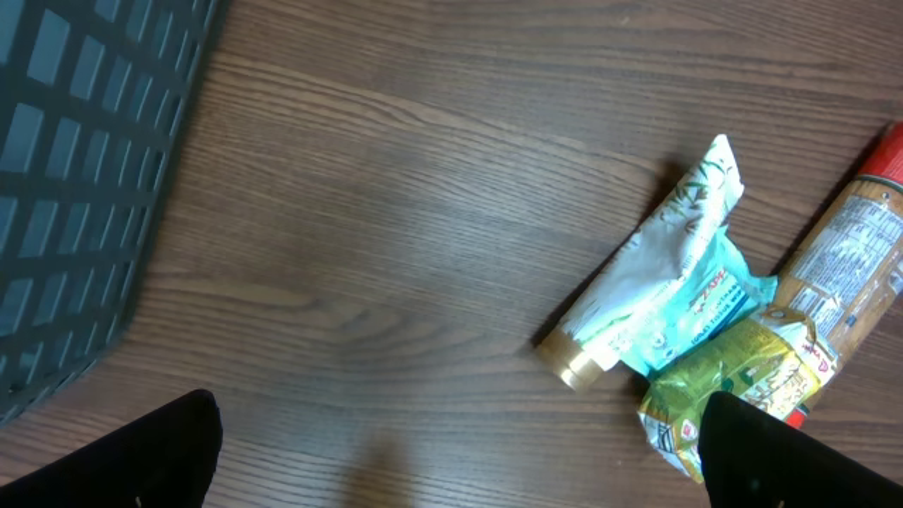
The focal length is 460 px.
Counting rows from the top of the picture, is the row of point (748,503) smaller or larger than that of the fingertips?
Larger.
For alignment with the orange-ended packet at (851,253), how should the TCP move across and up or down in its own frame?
Right: 30.8 centimeters / down: 8.0 centimeters.
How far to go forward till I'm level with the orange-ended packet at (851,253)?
About 24.5 centimeters.
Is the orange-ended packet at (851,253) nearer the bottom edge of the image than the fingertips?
No.
